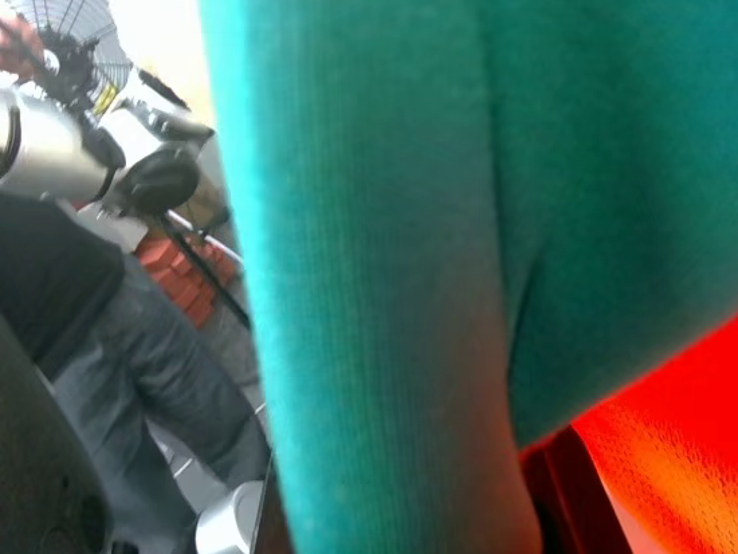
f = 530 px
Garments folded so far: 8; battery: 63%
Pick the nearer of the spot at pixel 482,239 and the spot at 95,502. spot at pixel 482,239
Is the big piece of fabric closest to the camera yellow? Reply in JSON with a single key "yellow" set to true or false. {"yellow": false}
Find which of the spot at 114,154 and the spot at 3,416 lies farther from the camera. spot at 114,154
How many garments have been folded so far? 8 garments
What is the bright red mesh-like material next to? It is next to the teal fabric, at its lower right.
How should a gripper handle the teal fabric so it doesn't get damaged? Pinch it gently and lift slowly, so the soft cloth isn't snagged or stretched.
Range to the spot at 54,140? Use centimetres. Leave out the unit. 31.3
